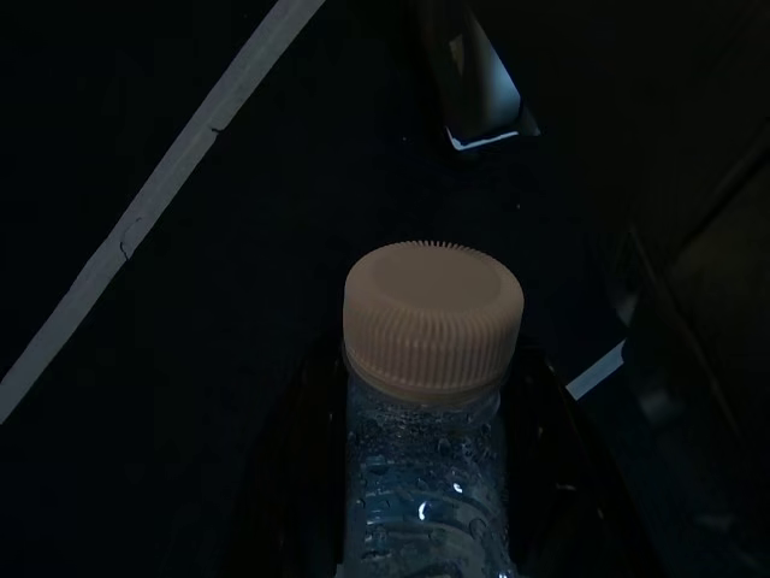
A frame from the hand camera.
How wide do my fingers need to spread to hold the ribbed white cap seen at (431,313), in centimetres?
About 2.7 cm, judging by the image.

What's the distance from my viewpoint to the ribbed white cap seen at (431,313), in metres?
Approximately 0.069 m.

